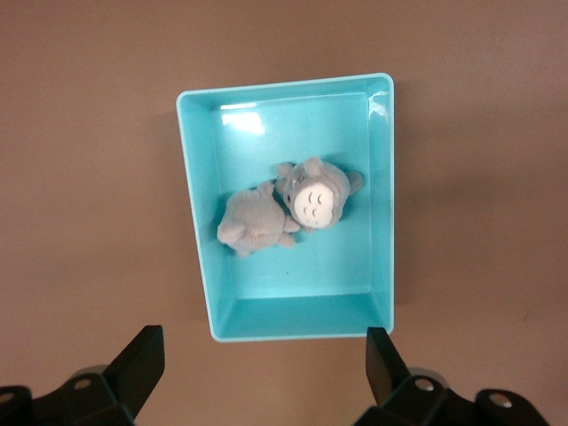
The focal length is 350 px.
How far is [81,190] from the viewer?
52.5cm

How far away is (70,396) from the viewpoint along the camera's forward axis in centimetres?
10.1

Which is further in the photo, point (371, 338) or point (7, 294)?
point (7, 294)

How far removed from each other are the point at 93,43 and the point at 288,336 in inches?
18.93

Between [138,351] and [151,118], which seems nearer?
[138,351]

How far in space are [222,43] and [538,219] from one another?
20.28 inches

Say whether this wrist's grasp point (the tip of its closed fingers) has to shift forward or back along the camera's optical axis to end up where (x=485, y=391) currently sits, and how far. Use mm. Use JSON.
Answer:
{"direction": "back", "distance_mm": 65}

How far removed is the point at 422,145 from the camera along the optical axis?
48.1 cm

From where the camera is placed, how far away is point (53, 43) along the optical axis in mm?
472

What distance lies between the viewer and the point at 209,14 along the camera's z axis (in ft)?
1.485

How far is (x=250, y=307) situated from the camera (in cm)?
53.4

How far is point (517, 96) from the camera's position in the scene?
458 mm

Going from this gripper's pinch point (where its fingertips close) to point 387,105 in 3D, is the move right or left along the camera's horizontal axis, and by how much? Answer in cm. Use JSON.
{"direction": "right", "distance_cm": 12.4}

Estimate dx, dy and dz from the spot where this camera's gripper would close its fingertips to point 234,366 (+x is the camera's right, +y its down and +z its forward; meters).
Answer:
(-0.080, 0.196, 0.429)

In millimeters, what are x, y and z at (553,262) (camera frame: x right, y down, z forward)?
(402, 69, 515)

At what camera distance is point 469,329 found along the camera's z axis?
0.551 m

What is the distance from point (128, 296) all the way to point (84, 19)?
414 mm

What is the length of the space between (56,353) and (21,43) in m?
0.503

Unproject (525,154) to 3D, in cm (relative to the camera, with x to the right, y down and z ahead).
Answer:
(33.4, -8.7, 47.7)

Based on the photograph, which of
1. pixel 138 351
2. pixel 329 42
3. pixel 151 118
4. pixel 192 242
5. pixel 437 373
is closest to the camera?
pixel 138 351

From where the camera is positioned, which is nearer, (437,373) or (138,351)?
(138,351)

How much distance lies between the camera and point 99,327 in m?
0.586

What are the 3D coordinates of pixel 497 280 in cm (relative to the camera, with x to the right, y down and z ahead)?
(32.5, 9.7, 52.6)

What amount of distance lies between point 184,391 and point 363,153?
51.4 centimetres

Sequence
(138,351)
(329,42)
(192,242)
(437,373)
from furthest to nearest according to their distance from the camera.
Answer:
(437,373), (192,242), (329,42), (138,351)

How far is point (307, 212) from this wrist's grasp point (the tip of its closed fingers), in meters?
0.288

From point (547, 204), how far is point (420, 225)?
18.2 centimetres
